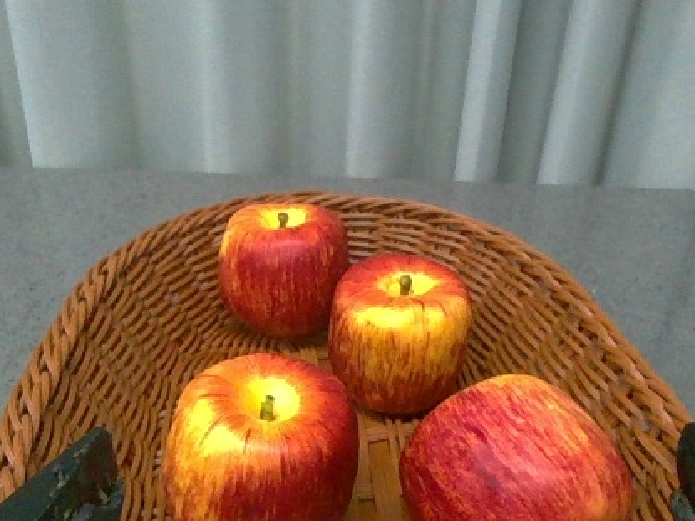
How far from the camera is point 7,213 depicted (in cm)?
53.5

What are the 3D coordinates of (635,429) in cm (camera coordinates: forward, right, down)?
(24.9, 10.7, 6.3)

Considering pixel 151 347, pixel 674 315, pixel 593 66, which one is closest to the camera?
pixel 151 347

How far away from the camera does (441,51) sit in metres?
0.61

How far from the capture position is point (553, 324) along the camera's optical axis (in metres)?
0.32

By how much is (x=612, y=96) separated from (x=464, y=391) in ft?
1.58

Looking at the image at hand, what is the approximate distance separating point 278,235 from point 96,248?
21.4 centimetres

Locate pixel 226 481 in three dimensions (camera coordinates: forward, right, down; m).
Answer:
(0.203, -0.038, 0.069)

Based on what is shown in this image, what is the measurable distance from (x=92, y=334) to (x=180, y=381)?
5.9 centimetres

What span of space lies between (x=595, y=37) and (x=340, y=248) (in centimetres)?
37.6

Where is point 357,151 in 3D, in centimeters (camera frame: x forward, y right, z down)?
(64.0, 0.9, -10.2)

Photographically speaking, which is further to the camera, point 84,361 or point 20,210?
point 20,210

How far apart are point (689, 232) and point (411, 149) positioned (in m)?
0.25

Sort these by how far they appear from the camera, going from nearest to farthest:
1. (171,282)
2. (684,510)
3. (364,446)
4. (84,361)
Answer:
(684,510) → (84,361) → (364,446) → (171,282)

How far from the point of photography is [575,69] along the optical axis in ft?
1.98

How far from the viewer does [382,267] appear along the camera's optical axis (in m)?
0.32

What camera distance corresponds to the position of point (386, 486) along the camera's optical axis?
0.908 ft

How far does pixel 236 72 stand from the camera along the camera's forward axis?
0.60m

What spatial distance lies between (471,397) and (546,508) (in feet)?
0.14

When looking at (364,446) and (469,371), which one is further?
(469,371)

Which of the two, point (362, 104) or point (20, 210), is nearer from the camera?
point (20, 210)

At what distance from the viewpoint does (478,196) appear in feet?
2.02

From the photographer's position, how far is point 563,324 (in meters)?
0.31
